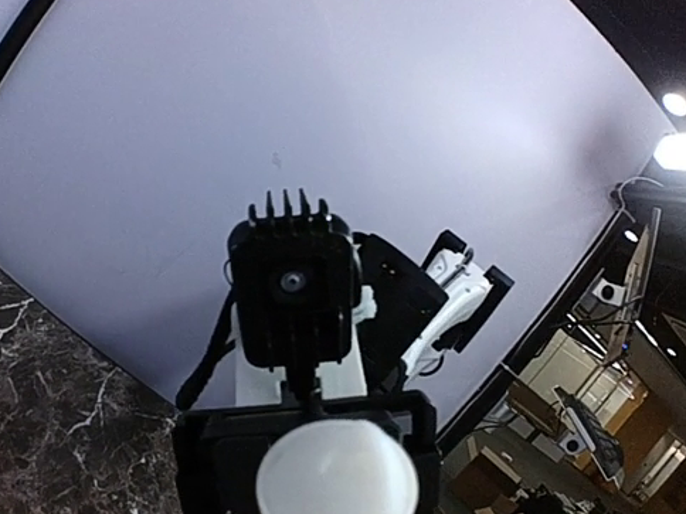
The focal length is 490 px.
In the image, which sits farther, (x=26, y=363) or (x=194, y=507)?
(x=26, y=363)

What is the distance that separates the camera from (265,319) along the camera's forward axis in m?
0.153

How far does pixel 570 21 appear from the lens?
71.4 centimetres

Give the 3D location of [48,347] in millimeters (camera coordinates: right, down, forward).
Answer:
(-406, 121, 580)

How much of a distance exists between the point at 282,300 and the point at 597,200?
0.773 metres

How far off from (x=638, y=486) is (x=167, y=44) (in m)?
6.278

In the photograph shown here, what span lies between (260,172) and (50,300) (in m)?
0.421

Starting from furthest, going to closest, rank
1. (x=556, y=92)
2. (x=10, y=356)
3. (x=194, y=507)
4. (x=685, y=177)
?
(x=556, y=92), (x=685, y=177), (x=10, y=356), (x=194, y=507)

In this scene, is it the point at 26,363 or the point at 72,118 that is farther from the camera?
the point at 72,118

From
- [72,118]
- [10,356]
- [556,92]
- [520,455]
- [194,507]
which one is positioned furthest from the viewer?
[520,455]

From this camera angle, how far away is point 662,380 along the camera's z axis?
5108 mm

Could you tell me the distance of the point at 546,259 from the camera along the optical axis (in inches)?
30.36

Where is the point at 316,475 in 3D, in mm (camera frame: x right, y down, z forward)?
(-3, 28, 58)

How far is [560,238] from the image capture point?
76.7 cm

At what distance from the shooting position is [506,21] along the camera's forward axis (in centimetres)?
70.9

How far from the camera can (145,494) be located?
0.481 meters

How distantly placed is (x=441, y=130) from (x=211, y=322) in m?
0.468

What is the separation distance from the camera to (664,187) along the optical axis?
636 millimetres

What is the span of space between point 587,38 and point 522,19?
0.421 feet

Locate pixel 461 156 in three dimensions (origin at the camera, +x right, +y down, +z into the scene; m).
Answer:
(0.185, -0.158, 0.737)

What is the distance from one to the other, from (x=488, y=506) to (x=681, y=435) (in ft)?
10.889

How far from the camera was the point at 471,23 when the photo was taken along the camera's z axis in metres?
0.706

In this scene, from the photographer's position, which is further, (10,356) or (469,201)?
(469,201)
